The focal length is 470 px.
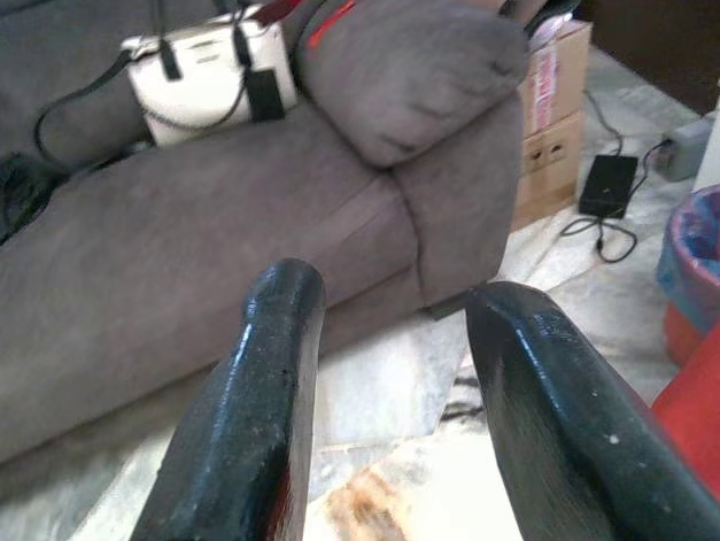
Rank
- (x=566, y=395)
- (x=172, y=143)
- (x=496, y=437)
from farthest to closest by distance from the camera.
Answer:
(x=172, y=143) → (x=496, y=437) → (x=566, y=395)

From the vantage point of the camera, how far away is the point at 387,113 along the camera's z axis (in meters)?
0.65

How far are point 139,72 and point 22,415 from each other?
595 mm

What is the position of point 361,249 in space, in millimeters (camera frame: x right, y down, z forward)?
(2, -33, 739)

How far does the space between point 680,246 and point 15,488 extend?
3.998ft

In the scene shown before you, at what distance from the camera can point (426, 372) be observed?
93.7 centimetres

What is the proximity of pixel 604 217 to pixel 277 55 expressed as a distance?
32.45 inches

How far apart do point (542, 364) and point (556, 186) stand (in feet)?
3.75

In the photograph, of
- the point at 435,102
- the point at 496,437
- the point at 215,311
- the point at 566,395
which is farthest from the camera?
the point at 215,311

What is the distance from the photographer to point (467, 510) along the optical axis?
75.4cm

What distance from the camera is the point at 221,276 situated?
0.70 metres

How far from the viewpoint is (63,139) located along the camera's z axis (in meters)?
0.91

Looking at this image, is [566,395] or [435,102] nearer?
[566,395]

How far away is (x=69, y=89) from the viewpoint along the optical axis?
93.4 centimetres

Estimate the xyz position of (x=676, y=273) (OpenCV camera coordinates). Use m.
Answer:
(0.476, 0.005, 0.693)

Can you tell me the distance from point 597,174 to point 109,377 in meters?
1.16

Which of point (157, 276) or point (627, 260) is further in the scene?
point (627, 260)

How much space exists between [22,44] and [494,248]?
1004 millimetres

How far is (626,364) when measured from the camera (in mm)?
850

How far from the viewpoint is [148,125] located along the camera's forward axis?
877mm

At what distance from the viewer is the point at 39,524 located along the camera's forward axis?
0.92m

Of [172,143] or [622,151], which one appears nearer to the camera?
[172,143]

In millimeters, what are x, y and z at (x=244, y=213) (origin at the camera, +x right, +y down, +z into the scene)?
(-178, -89, 718)
